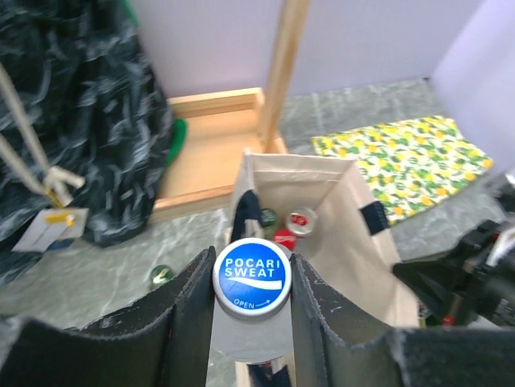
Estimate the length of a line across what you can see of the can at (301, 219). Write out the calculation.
True span ≈ 4.6 cm
Edge pixels: (290, 211), (314, 230)
Span in the image = sqrt((314 - 290)^2 + (230 - 211)^2) = 31 px
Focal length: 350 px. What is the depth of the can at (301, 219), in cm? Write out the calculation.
Distance from the camera = focal length * true span / span in the image = 350 * 4.6 / 31 = 51.9 cm
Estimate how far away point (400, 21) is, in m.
0.754
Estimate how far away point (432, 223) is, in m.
0.731
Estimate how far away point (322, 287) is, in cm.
10.2
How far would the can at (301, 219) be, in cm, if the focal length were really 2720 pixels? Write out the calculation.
Distance from the camera = focal length * true span / span in the image = 2720 * 4.6 / 31 = 403.6 cm
